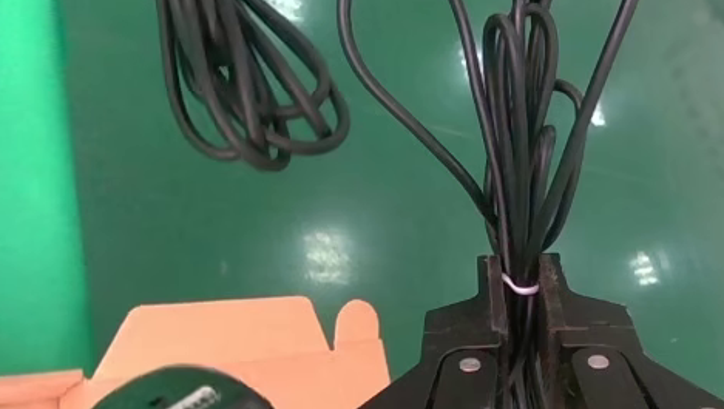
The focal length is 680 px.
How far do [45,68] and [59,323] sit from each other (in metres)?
0.207

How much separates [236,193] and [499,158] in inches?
20.42

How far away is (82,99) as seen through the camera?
59.5 cm

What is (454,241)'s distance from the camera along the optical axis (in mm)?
789

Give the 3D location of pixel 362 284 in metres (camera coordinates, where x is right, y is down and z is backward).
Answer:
(0.002, 0.081, -0.680)

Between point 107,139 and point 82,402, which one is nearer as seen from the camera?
point 82,402

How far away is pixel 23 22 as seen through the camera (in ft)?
1.949

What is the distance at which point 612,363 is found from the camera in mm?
106

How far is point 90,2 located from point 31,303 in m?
0.274

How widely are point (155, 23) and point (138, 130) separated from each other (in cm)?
11.6

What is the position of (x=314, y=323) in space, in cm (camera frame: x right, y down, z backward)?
(-3.6, 9.5, -54.3)

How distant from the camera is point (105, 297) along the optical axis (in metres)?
0.535

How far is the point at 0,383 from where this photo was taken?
428mm

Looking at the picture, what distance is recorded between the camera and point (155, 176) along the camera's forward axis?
604mm

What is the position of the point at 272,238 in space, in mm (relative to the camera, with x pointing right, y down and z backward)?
(-80, 33, -646)

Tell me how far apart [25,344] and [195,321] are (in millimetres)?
111

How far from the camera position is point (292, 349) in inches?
20.69

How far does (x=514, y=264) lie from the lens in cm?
14.2

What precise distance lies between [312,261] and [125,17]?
0.269m

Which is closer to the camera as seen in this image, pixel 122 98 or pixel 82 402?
pixel 82 402

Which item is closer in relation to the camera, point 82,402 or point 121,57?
point 82,402
